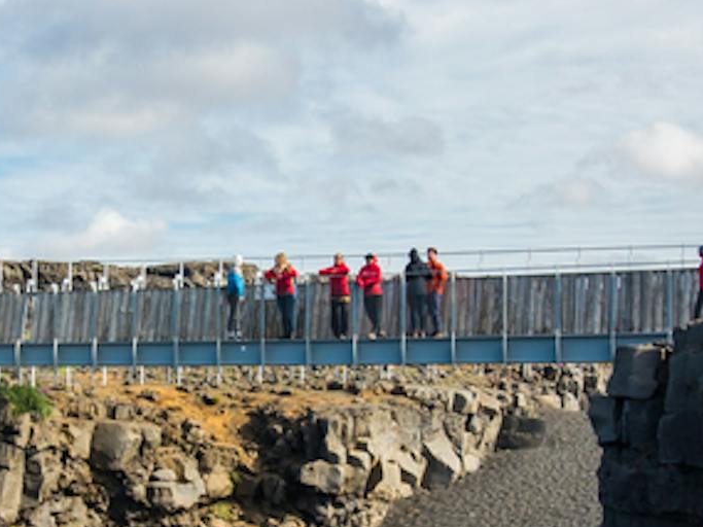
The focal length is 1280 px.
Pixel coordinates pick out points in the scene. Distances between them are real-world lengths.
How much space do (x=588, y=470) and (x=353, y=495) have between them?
290 inches

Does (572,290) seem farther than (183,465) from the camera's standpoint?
No

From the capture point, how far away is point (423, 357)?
23513mm

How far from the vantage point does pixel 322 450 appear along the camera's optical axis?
30.6 meters

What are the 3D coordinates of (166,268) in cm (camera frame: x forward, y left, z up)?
(5339, 780, -20)

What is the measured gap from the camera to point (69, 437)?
27.4m

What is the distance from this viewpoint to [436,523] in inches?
1231

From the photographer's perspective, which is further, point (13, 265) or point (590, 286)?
point (13, 265)

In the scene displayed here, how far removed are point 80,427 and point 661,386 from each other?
1324cm

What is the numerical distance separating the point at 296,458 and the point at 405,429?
11.1 ft

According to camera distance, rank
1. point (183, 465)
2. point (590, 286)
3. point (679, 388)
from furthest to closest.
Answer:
point (183, 465), point (590, 286), point (679, 388)

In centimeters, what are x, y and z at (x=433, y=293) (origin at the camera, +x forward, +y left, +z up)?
(2354, -147, -57)

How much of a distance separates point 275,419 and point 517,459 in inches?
311

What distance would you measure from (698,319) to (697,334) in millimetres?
2579

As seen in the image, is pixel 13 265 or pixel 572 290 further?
pixel 13 265

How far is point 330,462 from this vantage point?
100.0ft

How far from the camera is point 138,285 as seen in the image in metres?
27.8

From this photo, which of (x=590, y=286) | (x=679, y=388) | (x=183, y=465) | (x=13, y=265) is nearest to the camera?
(x=679, y=388)

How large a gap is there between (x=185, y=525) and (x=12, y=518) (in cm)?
446

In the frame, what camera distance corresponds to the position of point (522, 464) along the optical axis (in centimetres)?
3523

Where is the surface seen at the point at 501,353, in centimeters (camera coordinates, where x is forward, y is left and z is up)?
(2314, -266, -163)

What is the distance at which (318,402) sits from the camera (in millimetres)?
33165

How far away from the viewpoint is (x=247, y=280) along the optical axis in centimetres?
2713
